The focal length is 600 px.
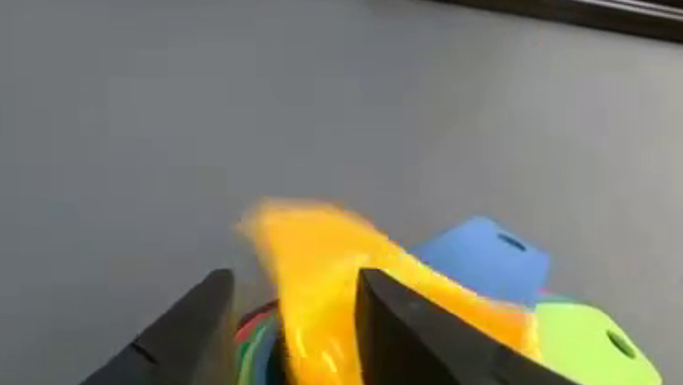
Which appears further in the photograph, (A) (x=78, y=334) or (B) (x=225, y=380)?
(A) (x=78, y=334)

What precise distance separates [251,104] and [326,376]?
203mm

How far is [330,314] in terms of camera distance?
12.9cm

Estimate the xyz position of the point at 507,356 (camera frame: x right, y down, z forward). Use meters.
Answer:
(0.020, 0.020, 0.078)

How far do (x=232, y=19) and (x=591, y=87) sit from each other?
231 mm

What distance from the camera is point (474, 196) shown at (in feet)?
0.98

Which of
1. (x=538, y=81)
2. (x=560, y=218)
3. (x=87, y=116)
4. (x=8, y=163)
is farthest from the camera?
(x=538, y=81)

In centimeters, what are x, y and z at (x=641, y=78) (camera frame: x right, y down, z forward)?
(19.8, -7.6, 43.9)

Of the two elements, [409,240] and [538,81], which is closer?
[409,240]

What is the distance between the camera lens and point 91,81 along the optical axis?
277mm

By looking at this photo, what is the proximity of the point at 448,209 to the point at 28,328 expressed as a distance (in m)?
0.18

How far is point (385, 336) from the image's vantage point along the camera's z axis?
93 millimetres

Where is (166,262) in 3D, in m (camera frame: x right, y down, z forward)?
(-0.065, 0.026, 0.219)

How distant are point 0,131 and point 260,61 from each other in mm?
141

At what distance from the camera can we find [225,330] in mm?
84

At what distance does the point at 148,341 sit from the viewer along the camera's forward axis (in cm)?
7.4

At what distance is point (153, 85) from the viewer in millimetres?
289

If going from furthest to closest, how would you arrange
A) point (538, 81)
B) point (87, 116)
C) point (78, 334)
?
point (538, 81) → point (87, 116) → point (78, 334)

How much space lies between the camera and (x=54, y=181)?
22.9 centimetres

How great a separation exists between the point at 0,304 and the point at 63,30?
0.17 meters

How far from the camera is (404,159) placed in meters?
0.30

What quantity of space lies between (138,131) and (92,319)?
0.325 ft

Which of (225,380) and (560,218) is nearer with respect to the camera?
(225,380)
